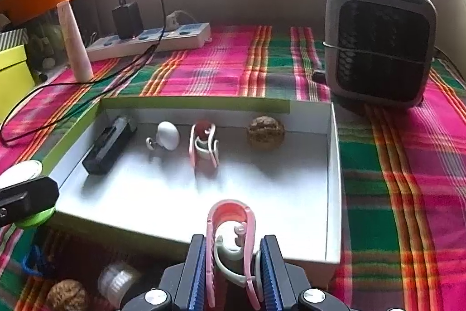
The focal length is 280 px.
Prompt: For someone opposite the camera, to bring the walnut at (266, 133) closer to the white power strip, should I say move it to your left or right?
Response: right

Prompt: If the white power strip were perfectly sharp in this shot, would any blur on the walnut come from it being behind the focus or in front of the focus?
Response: in front of the focus

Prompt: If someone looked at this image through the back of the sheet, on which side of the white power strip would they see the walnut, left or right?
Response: left

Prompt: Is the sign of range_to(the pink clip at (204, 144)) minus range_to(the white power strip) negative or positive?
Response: negative

